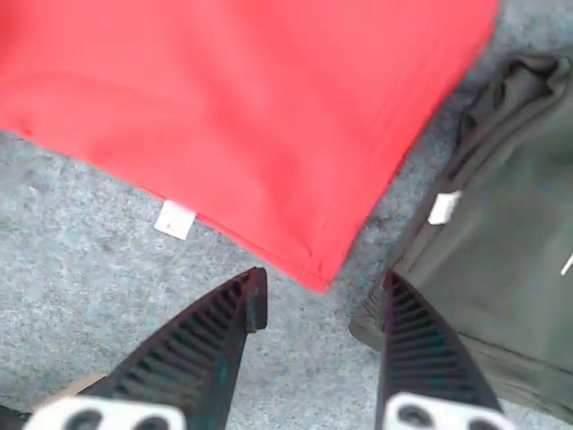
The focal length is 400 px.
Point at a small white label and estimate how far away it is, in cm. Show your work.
Location: (175, 220)
Opposite edges: (168, 235), (181, 206)
Apparent size = √((181 − 168)² + (235 − 206)²) = 32 px
Actual size ≈ 1.8 cm
Distance from the camera = focal length × actual size ÷ apparent size = 400 × 1.8 ÷ 32 = 22.5 cm
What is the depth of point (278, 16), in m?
0.17
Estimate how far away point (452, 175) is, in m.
0.18
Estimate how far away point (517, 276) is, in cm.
19.7
